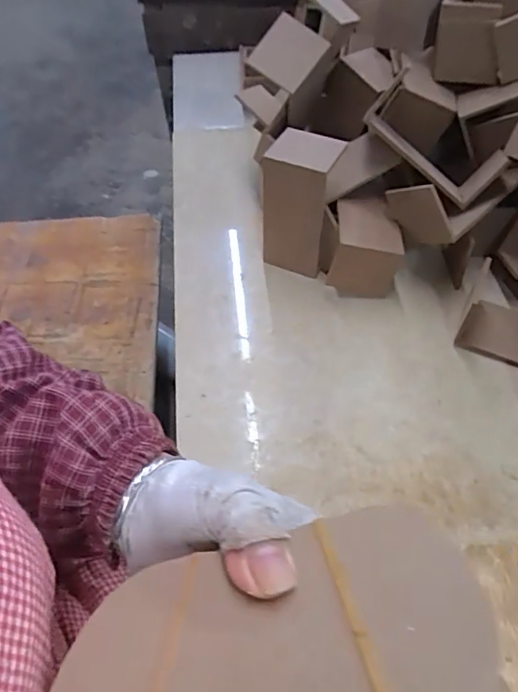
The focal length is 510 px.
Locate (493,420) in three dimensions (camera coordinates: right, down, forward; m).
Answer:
(0.199, 0.063, 0.436)

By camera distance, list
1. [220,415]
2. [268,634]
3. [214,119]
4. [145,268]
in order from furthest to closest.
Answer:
[145,268] > [214,119] > [220,415] > [268,634]

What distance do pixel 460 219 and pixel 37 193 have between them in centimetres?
158.5

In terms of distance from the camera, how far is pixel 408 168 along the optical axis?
496 millimetres

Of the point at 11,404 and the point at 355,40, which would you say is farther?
the point at 355,40

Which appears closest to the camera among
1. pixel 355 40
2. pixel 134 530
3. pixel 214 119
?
pixel 134 530

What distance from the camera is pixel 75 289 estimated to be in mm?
848

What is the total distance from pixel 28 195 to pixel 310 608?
1.834m

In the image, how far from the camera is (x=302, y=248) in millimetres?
539

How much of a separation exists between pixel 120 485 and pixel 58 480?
3.1 cm

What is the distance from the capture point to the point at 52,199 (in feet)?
5.610

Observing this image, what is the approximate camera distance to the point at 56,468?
25.8 cm

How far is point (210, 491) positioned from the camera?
216 mm

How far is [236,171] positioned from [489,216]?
0.313 metres

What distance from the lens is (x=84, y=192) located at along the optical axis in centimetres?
172.1

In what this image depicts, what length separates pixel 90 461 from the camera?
0.862ft

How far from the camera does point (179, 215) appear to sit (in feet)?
1.976

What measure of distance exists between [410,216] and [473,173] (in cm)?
9.5

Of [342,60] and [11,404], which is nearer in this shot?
[11,404]

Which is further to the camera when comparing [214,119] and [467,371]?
[214,119]

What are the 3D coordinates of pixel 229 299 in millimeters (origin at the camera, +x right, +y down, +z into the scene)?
(-30, -47, 520)

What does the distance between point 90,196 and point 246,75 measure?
1123mm

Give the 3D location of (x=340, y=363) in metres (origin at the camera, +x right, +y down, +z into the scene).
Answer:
(0.074, 0.016, 0.470)
